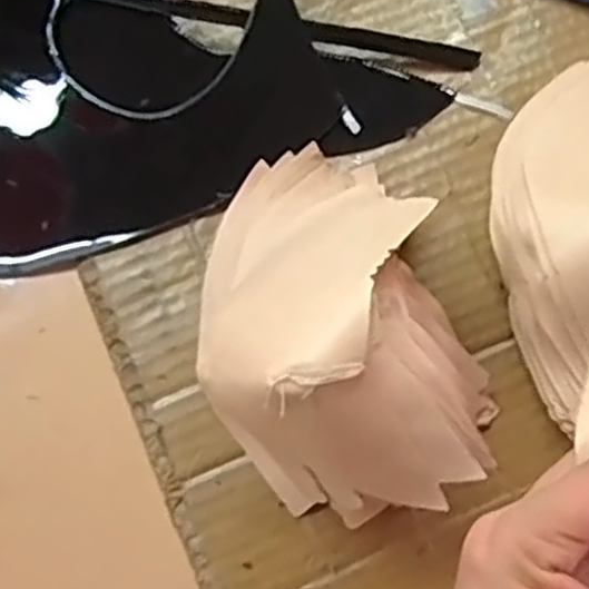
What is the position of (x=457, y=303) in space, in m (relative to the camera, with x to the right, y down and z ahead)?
(0.075, 0.004, 0.372)

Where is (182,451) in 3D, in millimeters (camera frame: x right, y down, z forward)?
(-49, 71, 371)

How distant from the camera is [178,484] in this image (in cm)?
36.7

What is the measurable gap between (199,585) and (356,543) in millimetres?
70

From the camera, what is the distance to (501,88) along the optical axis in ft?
1.314

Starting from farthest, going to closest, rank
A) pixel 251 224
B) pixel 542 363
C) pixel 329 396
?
pixel 251 224 → pixel 542 363 → pixel 329 396

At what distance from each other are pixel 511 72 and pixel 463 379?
16.0cm

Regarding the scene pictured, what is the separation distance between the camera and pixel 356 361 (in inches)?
10.90

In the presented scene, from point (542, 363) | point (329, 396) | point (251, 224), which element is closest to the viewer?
point (329, 396)

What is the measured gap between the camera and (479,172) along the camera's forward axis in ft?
1.278

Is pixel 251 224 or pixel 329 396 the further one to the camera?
pixel 251 224

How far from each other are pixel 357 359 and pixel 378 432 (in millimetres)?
30

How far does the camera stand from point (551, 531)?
0.692 feet

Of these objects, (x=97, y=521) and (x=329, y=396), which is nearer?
(x=329, y=396)

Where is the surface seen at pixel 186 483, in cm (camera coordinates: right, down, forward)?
(-4.7, 8.4, 36.7)

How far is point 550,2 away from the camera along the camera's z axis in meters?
0.405

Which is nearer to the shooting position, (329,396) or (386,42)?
(329,396)

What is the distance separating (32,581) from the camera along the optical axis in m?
0.371

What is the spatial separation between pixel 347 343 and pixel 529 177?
0.127m

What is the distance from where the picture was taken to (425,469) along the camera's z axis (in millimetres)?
298

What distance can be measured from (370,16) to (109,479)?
0.842ft

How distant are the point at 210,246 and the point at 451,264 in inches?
4.46

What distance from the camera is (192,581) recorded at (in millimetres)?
362
